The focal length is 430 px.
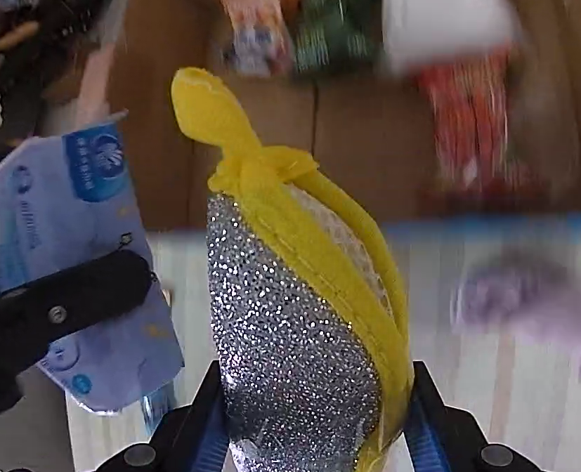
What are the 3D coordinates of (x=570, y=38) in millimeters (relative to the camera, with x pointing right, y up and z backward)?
(186, 138, -226)

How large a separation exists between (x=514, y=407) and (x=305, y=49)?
0.309 m

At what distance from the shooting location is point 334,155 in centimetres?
33.3

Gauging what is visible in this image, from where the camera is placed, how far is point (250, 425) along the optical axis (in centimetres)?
11.7

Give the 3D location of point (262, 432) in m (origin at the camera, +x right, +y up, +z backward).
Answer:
(-0.009, -0.056, -0.116)

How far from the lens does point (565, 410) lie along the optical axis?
0.799 feet

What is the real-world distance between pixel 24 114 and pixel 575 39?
1.950 m

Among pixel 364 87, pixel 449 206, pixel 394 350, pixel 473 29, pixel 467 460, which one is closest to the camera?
pixel 467 460

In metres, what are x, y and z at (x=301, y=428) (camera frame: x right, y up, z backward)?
(0.002, -0.054, -0.113)

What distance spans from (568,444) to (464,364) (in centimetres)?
10.5

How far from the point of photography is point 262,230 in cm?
10.3

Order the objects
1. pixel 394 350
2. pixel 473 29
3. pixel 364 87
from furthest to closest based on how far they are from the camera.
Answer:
pixel 364 87 > pixel 473 29 > pixel 394 350

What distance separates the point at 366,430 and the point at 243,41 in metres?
0.324

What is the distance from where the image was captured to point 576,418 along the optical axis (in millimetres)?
239

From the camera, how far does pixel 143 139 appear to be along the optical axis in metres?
0.339

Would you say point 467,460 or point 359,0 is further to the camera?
point 359,0

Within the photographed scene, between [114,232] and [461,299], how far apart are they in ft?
0.784

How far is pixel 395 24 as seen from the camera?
0.875 ft

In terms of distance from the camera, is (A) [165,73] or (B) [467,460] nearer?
(B) [467,460]

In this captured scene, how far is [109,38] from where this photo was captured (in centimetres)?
162.3

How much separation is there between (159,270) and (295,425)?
32.5 centimetres

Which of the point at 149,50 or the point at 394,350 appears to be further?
the point at 149,50

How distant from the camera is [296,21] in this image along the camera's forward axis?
0.334 meters
